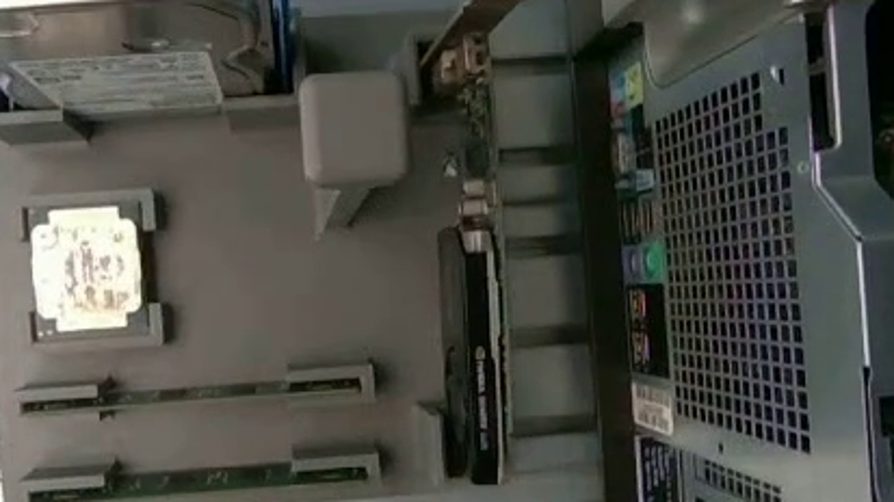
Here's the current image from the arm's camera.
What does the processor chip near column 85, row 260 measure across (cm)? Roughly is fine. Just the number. 4
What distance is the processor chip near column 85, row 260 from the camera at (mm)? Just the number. 346
